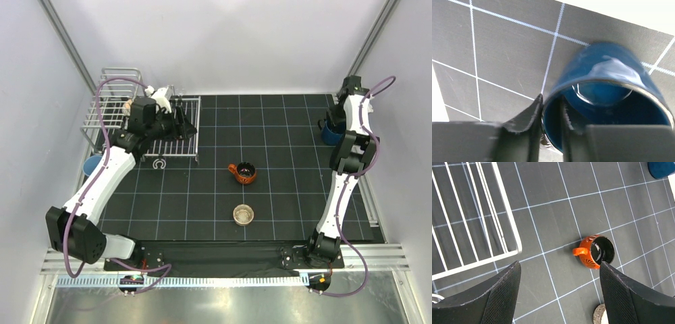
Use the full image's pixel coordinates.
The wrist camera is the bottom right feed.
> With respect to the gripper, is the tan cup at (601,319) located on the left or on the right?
Right
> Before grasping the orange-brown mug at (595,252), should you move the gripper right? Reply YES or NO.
YES
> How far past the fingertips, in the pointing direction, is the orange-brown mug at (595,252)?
18.5 centimeters
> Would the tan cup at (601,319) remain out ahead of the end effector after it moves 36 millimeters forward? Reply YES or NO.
YES
